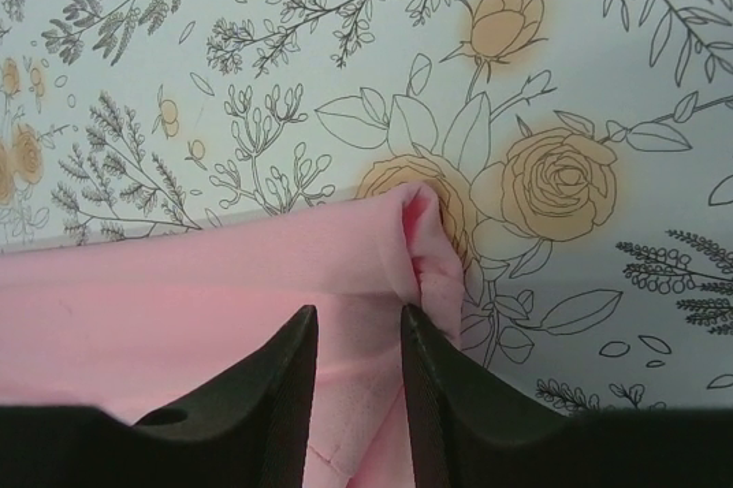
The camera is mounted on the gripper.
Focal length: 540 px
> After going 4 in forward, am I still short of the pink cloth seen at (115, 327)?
no
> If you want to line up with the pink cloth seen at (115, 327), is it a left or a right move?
left
